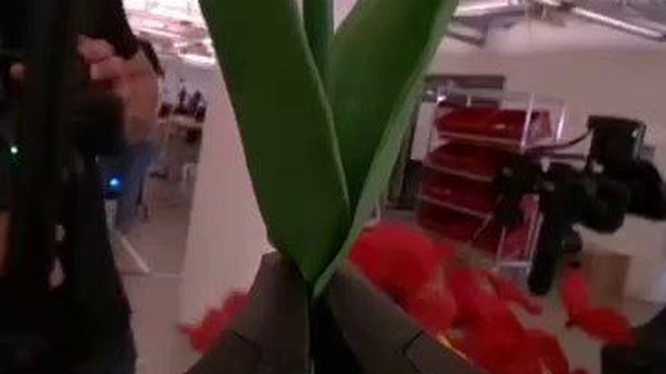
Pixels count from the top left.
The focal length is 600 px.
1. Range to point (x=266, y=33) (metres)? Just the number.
0.090
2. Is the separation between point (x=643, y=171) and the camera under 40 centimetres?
no
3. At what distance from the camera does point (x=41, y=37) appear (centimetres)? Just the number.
21.5
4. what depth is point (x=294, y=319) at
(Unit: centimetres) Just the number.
7.8
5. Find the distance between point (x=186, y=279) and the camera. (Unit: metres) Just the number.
2.926
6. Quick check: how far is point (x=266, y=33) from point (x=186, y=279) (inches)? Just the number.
116.8
